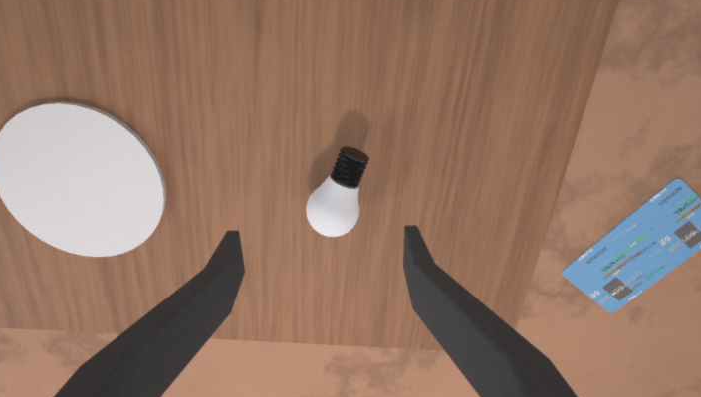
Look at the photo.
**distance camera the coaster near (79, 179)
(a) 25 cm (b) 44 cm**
(a) 25 cm

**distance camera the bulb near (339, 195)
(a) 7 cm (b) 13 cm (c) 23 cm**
(c) 23 cm

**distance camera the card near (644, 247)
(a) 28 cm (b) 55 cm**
(a) 28 cm

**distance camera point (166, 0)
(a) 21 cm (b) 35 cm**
(a) 21 cm

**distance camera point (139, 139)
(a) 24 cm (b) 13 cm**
(a) 24 cm

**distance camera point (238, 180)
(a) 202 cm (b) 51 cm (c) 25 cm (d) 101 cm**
(c) 25 cm

